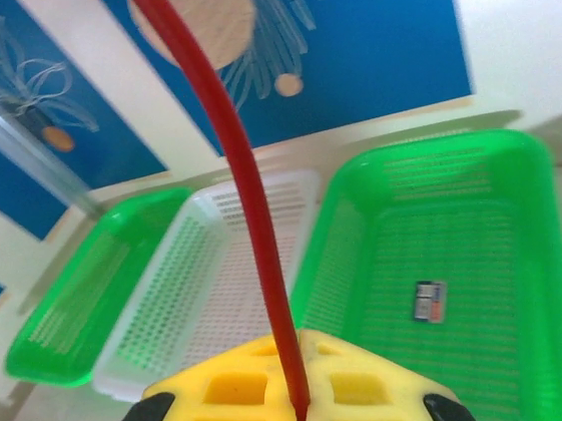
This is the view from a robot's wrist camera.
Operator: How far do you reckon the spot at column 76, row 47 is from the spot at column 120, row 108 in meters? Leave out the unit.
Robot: 0.110
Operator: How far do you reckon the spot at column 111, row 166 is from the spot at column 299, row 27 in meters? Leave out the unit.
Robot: 0.507
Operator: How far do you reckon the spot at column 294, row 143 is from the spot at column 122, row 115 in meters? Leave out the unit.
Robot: 0.304
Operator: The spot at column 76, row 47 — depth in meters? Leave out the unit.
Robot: 0.598
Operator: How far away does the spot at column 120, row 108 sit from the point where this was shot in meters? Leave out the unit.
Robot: 0.672
